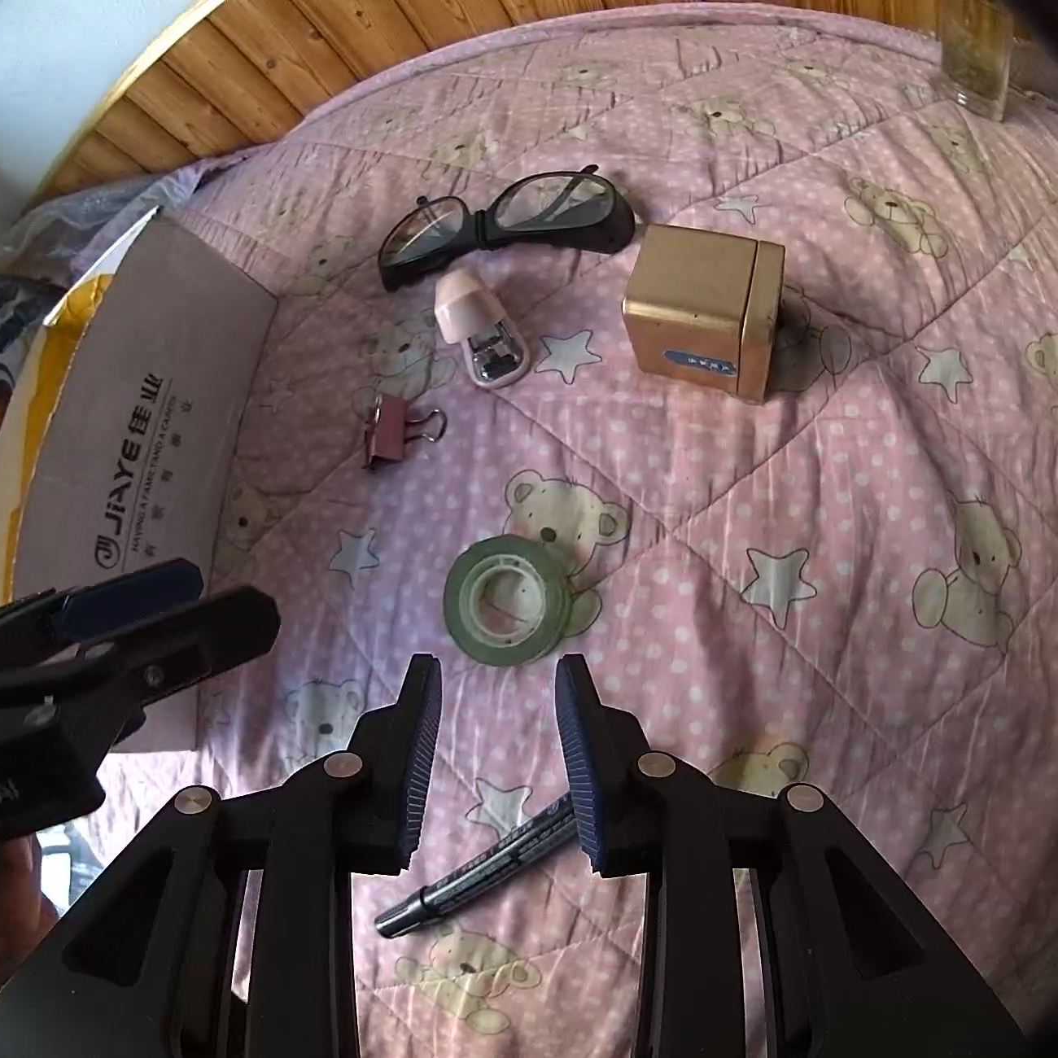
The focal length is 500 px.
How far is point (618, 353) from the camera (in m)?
0.196
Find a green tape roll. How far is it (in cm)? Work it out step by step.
Position in the image: (518, 567)
Endpoints: (476, 543), (534, 659)
Apparent size = √((534 - 476)² + (659 - 543)²) = 130 px
Real size ≈ 4.8 cm
Distance from the camera = focal length × real size / apparent size = 500 × 4.8 / 130 = 18.5 cm
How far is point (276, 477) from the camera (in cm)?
25.9
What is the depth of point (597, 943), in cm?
14.3
